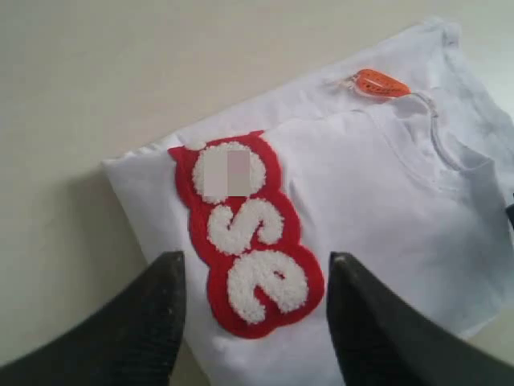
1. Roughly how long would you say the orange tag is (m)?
0.051m.
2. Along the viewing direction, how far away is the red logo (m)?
0.244m.
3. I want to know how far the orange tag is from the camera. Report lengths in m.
0.358m.
